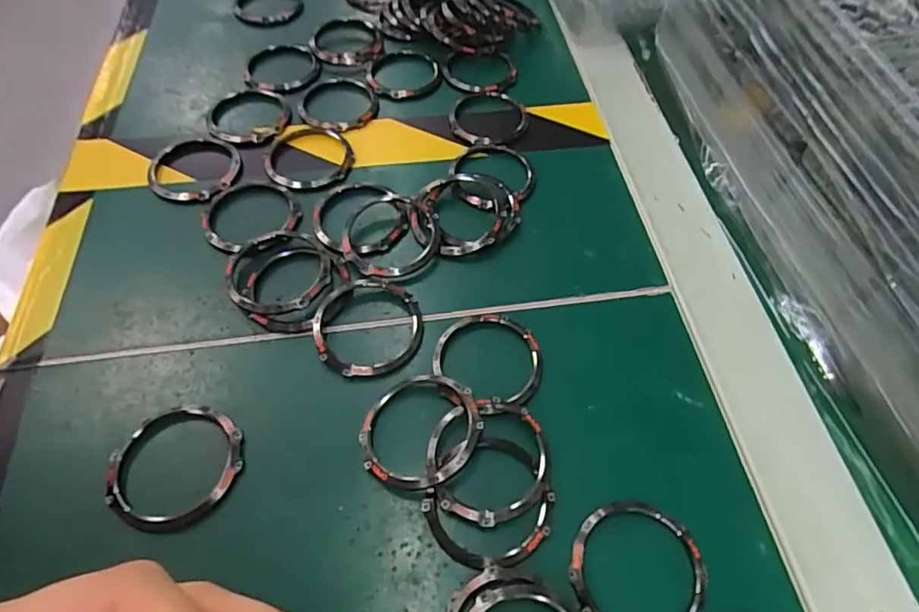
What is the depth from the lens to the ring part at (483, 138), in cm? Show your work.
Edge pixels: (448, 118), (527, 118)
Actual size parallel to the image plane ≈ 4.8 cm
Size in the image = 527 - 448 = 79 px
Focal length ≈ 560 px
Depth = focal length × actual size / size in the image = 560 × 4.8 / 79 = 34.0 cm
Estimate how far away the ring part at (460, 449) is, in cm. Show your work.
Edge pixels: (359, 432), (479, 432)
Actual size parallel to the image plane ≈ 4.8 cm
Size in the image = 479 - 359 = 120 px
Depth = focal length × actual size / size in the image = 560 × 4.8 / 120 = 22.4 cm
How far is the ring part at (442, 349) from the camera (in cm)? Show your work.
Edge pixels: (439, 336), (541, 379)
Actual size parallel to the image plane ≈ 4.8 cm
Size in the image = √((541 - 439)² + (379 - 336)²) = 111 px
Depth = focal length × actual size / size in the image = 560 × 4.8 / 111 = 24.2 cm
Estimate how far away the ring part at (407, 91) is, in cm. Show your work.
Edge pixels: (365, 75), (441, 75)
Actual size parallel to the image plane ≈ 4.9 cm
Size in the image = 441 - 365 = 76 px
Depth = focal length × actual size / size in the image = 560 × 4.9 / 76 = 36.1 cm
